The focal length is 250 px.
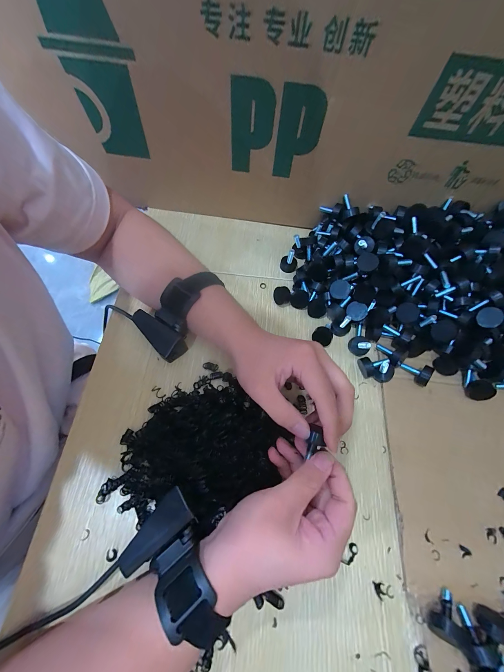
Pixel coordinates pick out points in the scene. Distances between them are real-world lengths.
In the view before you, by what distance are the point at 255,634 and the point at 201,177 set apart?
0.515 metres

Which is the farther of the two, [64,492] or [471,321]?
[471,321]

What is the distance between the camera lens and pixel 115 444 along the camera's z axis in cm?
26.6

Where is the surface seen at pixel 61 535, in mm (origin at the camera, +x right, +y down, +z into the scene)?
(-177, 185, 228)

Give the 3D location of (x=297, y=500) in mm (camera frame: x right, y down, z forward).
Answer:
(35, 126, 188)

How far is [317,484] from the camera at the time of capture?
0.195m

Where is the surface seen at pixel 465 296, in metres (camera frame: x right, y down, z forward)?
(0.260, -0.048, 0.298)

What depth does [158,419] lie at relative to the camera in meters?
0.262

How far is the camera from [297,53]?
222mm

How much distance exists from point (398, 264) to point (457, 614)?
0.343 meters

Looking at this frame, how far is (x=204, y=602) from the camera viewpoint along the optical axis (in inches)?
6.57

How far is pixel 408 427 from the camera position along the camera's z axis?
0.291 metres

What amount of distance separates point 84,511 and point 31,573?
5.3 centimetres

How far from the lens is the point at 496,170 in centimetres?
30.2

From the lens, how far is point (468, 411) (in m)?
0.298

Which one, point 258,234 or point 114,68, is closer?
point 114,68

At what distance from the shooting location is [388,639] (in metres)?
0.216

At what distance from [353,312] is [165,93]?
34.9cm

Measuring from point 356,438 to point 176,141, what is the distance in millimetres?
448

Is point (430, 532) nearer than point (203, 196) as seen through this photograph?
Yes

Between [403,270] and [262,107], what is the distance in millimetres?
244

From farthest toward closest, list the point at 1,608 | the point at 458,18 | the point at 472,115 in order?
the point at 1,608, the point at 472,115, the point at 458,18

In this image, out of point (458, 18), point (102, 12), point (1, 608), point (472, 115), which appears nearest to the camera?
point (458, 18)
